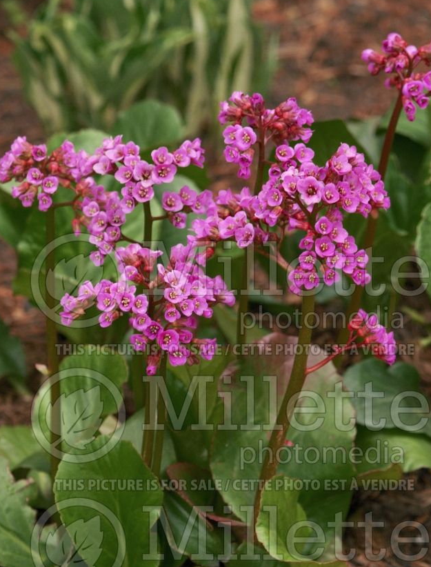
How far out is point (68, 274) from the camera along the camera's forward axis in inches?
97.7

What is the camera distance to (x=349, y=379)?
243 cm

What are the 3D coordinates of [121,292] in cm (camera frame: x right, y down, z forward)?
(-19, 2, 162)

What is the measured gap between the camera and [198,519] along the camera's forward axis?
2.03m

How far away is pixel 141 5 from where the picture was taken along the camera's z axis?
3809mm

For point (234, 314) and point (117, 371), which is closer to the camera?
point (117, 371)

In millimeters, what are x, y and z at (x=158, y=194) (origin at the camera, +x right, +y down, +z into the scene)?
(-185, -289, 2660)

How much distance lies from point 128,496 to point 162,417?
0.21 m

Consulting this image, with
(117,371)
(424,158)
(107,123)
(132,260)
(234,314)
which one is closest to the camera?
(132,260)

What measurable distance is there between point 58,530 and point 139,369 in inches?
18.9

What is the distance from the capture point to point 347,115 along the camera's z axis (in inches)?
173

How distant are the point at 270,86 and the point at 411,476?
2743 mm

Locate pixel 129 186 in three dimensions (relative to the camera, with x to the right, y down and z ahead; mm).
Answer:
(-182, -204, 1729)

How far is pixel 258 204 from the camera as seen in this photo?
1652 mm

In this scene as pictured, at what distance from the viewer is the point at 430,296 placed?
7.57 ft

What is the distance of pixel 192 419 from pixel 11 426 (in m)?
0.77

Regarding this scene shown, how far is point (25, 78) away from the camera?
3.92 metres

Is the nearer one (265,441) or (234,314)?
(265,441)

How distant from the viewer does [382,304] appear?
2.72 m

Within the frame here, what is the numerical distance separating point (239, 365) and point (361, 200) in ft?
1.96

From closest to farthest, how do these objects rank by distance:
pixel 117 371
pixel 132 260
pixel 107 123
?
pixel 132 260 < pixel 117 371 < pixel 107 123

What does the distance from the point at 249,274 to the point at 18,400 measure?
1.22 metres
